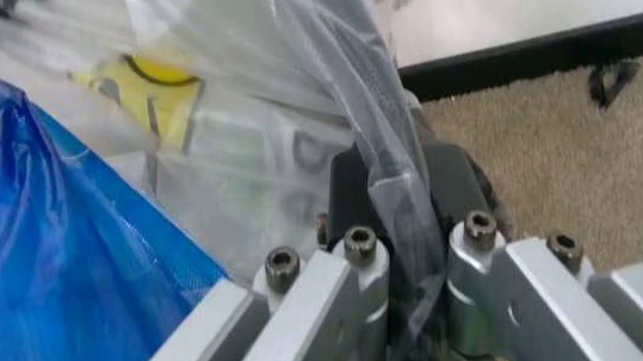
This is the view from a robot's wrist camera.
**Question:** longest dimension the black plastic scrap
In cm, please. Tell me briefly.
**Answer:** From one end to the other, the black plastic scrap is roughly 7 cm.

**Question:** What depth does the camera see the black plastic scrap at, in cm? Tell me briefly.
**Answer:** From where the picture was taken, the black plastic scrap is about 50 cm away.

